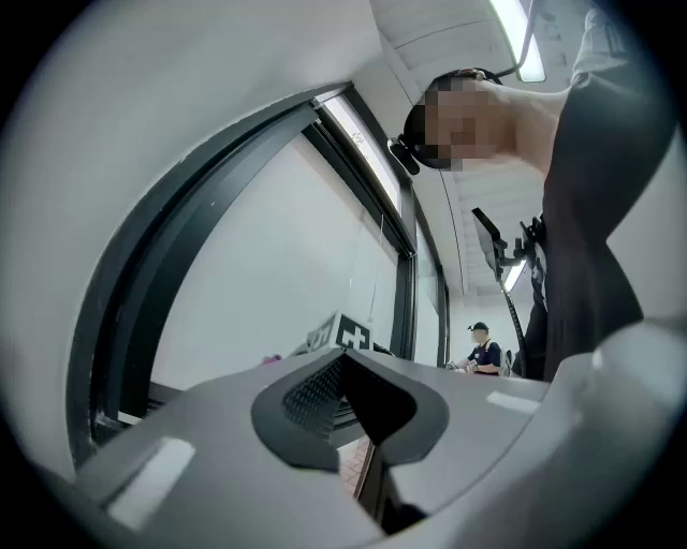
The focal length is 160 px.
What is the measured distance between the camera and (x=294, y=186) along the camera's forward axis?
399 mm

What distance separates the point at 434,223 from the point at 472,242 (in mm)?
1027

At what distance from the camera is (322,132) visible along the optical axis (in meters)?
0.43

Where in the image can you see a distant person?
(482,349)

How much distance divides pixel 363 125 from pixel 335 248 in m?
1.20

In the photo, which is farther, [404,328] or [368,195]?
[404,328]

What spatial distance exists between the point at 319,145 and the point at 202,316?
1.948 ft

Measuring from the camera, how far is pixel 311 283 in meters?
0.42

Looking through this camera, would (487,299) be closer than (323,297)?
No

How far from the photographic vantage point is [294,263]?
380 millimetres

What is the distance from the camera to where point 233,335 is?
0.24m

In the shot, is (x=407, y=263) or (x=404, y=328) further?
(x=407, y=263)

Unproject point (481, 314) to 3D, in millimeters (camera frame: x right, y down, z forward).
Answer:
(3908, 1176, 3741)

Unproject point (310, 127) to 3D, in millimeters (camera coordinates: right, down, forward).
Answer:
(-107, -470, 408)

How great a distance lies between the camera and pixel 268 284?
1.037 feet

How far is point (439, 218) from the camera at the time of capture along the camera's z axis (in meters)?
2.10

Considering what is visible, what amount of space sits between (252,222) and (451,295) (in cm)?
548.4

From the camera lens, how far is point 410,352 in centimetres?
70.1
